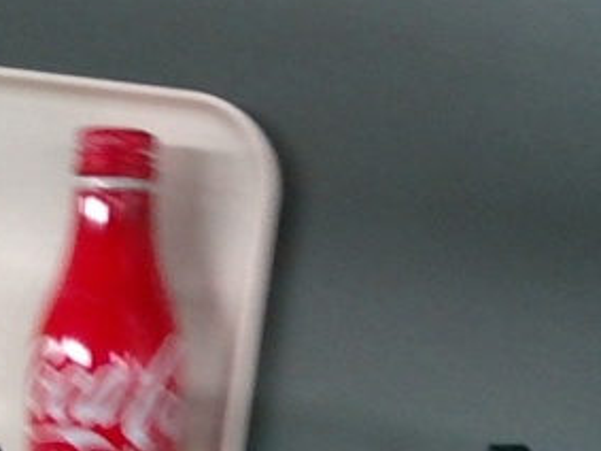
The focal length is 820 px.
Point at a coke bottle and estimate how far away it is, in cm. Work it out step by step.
Location: (98, 390)
Endpoints: (28, 406), (187, 412)
Apparent span = √((187 - 28)² + (412 - 406)²) = 159 px
Physical span ≈ 5.2 cm
Distance from the camera = focal length × physical span / apparent span = 820 × 5.2 / 159 = 26.8 cm
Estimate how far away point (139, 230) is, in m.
0.279
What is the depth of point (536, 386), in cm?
29.2
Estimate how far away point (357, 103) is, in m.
0.308
